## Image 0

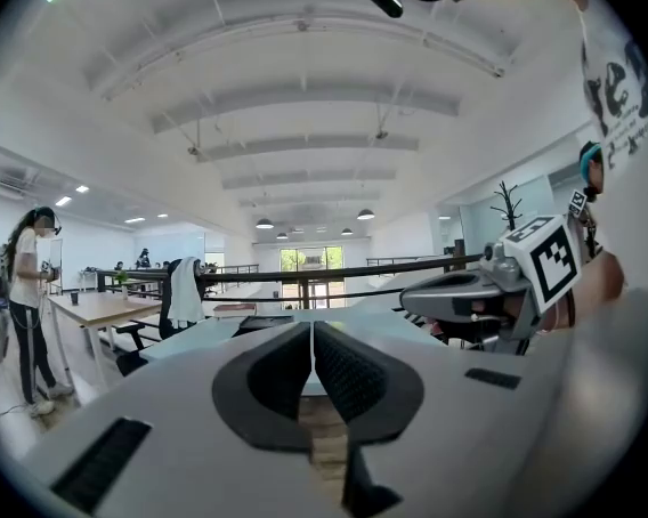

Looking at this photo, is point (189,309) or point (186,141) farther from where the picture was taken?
Point (186,141).

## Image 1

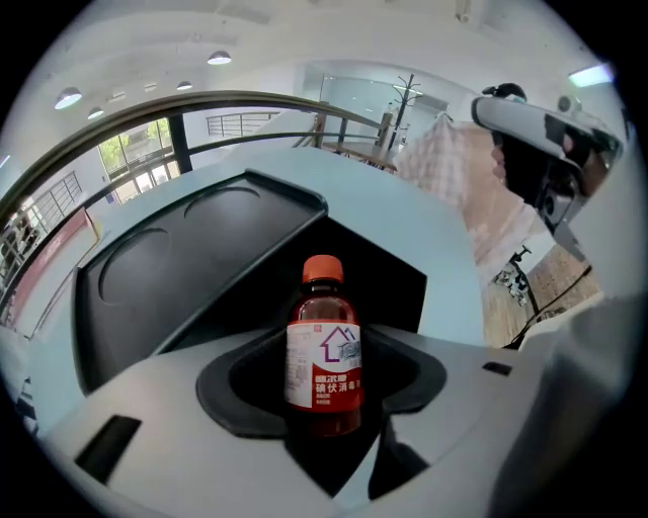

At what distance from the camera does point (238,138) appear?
Roughly 0.6 m.

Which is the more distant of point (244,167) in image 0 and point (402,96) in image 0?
Point (244,167) in image 0.

